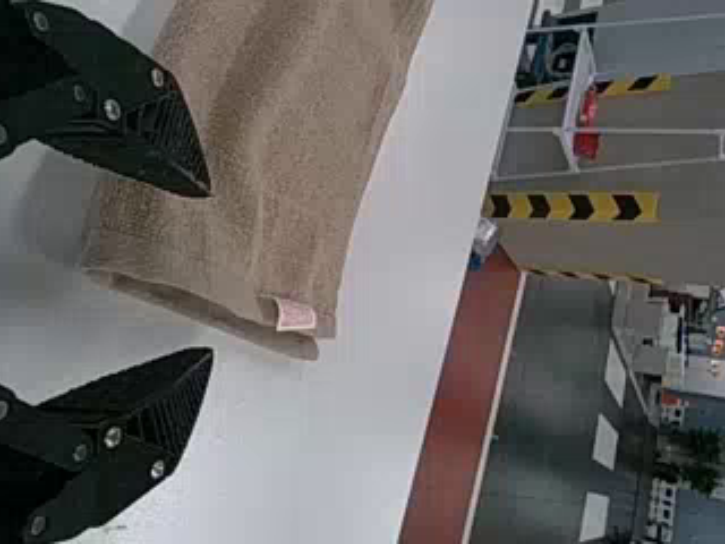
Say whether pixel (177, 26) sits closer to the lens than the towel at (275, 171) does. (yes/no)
yes

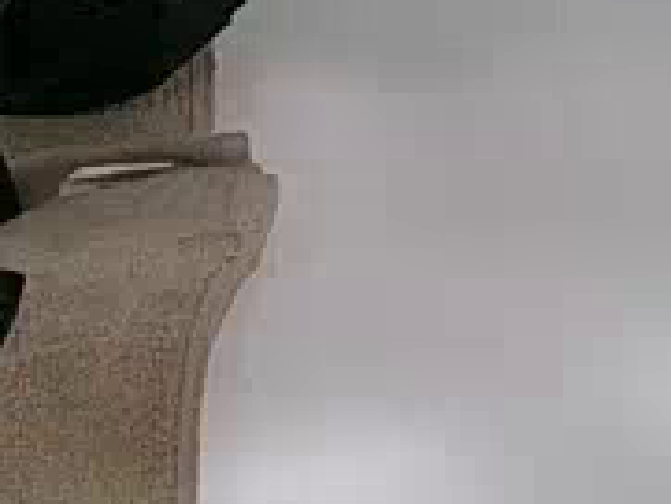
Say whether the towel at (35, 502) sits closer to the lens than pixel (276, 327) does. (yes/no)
yes

